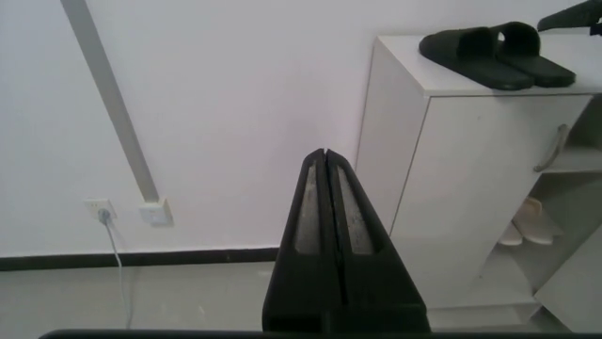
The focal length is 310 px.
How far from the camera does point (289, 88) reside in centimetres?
64.8

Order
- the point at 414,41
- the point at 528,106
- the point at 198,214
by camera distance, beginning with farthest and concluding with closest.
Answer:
the point at 198,214 > the point at 414,41 > the point at 528,106

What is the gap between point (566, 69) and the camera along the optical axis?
0.400 meters

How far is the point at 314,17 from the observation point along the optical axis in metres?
0.571

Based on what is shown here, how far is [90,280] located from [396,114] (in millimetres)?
998

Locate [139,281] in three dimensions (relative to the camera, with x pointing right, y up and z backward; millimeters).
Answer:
(-489, -330, -925)

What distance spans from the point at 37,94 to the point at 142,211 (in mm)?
340

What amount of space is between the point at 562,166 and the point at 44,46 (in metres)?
1.020

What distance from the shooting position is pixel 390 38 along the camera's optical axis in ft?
1.844

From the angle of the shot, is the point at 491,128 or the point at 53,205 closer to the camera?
the point at 491,128

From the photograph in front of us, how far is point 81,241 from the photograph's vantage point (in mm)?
886

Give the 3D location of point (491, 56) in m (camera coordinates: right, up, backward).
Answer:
(0.275, 0.168, -0.432)

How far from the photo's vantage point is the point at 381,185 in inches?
23.08

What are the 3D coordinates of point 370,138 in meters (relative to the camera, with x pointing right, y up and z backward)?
(0.148, 0.072, -0.639)

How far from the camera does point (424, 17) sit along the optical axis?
0.588m

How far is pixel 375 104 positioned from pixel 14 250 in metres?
1.101

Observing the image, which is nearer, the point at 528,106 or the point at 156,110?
the point at 528,106

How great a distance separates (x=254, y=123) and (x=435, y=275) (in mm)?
527

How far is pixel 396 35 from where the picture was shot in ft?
1.974

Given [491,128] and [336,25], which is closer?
[491,128]

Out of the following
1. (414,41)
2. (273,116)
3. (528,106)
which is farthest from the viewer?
(273,116)

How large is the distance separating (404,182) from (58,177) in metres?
0.802

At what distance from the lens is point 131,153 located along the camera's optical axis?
0.696 m
